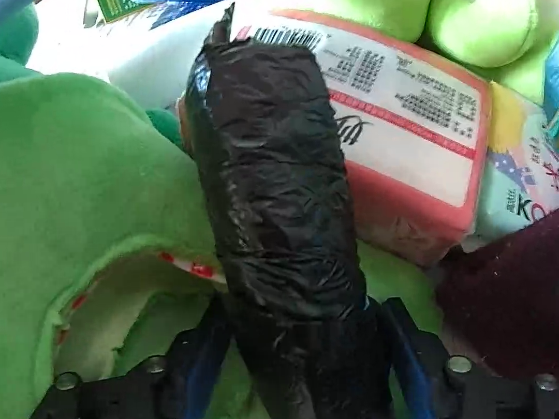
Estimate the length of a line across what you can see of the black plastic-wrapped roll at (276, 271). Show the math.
Actual size ≈ 3.1 cm
Edges: (228, 282), (356, 254)
Size in pixels = √((356 − 228)² + (282 − 254)²) = 131 px
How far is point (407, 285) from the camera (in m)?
0.11
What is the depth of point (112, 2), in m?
0.19
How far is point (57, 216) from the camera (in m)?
0.06
